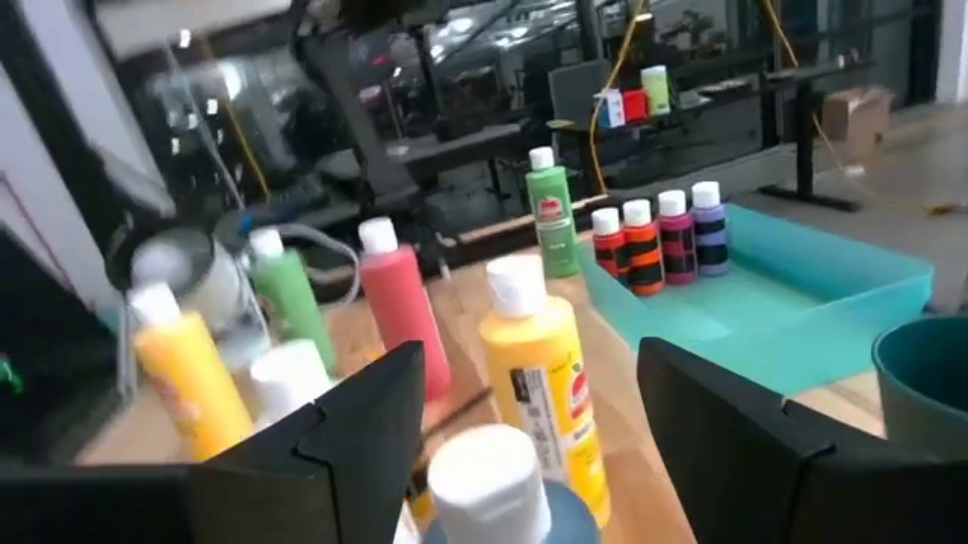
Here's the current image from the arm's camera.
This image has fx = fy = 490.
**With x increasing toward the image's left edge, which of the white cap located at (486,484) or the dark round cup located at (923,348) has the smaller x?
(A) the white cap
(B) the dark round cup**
B

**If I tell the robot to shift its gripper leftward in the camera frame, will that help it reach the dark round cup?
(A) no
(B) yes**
A

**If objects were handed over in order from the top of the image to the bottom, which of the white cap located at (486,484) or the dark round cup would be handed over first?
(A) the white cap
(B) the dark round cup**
B

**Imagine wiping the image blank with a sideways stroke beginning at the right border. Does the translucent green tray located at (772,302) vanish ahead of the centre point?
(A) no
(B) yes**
B

